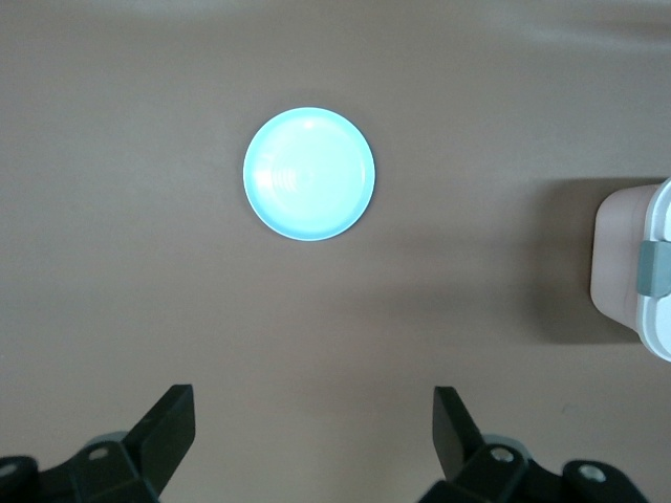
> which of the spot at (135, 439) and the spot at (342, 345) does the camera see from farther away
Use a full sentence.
Of the spot at (135, 439) and the spot at (342, 345), the more remote from the camera is the spot at (342, 345).
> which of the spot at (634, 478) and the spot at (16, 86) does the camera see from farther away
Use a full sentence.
Of the spot at (634, 478) and the spot at (16, 86), the more remote from the camera is the spot at (634, 478).
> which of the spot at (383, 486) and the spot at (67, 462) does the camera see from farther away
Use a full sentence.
Of the spot at (383, 486) and the spot at (67, 462), the more remote from the camera is the spot at (383, 486).
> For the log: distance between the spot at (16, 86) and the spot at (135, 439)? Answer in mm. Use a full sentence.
The spot at (16, 86) and the spot at (135, 439) sit about 662 millimeters from each other.
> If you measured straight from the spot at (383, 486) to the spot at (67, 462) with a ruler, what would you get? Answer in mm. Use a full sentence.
The distance of the spot at (383, 486) from the spot at (67, 462) is about 659 millimeters.
